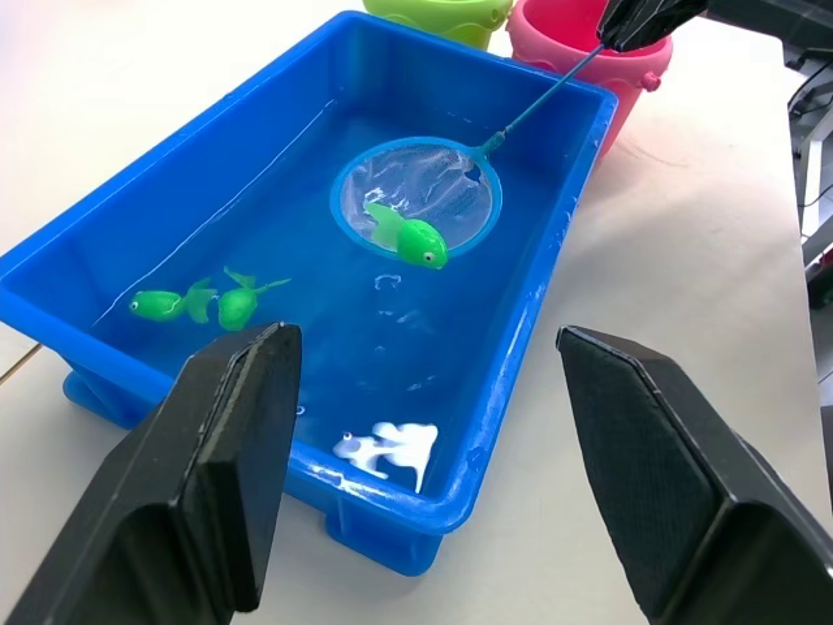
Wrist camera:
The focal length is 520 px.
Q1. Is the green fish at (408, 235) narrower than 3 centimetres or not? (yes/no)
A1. Yes

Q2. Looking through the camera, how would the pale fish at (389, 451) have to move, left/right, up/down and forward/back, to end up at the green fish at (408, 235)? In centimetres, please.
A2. 0.7 to the right, 8.8 up, 1.3 forward

